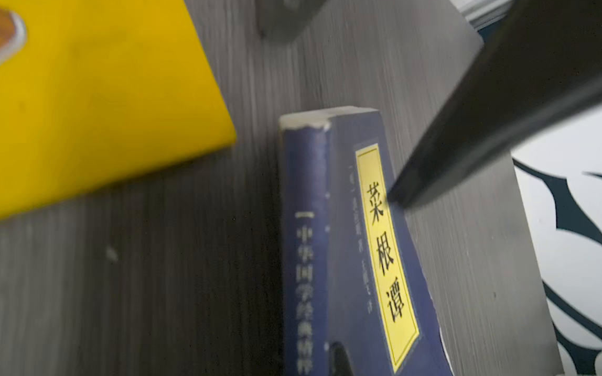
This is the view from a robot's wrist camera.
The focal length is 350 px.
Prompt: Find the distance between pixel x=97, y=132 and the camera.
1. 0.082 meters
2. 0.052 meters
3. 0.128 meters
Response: 1

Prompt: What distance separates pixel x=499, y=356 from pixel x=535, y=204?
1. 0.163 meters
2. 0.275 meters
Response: 2

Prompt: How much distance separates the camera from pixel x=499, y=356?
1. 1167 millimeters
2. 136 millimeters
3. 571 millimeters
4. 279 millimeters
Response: 4

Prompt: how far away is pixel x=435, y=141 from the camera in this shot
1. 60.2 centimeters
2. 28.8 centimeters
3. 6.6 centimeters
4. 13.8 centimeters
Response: 3

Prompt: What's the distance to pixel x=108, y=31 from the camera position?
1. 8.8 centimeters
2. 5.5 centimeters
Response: 1

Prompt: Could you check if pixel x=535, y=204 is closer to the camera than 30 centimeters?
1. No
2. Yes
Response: 1

